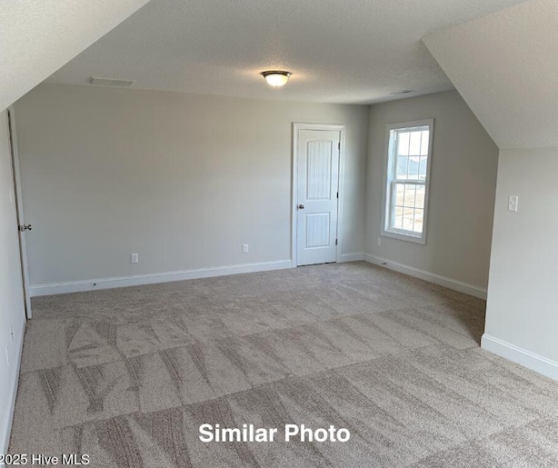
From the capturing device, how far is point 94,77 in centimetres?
422

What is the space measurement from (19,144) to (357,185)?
449 centimetres

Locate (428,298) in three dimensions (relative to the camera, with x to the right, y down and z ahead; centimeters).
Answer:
(171, 74, 482)

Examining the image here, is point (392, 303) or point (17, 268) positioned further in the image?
point (392, 303)

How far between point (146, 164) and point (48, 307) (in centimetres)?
194

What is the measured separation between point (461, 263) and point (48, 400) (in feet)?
14.5

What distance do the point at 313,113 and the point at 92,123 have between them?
294 cm

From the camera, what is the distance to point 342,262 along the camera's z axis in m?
6.56

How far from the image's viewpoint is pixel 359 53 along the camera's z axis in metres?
3.32

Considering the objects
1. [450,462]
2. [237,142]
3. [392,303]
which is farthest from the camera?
[237,142]

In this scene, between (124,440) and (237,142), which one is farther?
(237,142)

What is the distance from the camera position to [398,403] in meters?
2.67

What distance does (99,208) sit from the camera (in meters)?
4.93

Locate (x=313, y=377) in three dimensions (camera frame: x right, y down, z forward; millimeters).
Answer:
(241, 1019, 2980)

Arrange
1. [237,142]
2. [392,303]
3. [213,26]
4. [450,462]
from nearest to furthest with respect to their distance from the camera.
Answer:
1. [450,462]
2. [213,26]
3. [392,303]
4. [237,142]

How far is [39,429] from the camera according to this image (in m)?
2.35

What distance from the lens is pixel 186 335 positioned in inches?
146

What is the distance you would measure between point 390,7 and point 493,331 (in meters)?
2.58

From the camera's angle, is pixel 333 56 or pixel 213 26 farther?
pixel 333 56

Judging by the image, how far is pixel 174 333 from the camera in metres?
3.76

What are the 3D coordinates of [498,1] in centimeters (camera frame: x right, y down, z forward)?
(118, -125, 228)

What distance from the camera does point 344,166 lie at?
6.40m

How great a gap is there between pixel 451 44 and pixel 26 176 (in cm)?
430
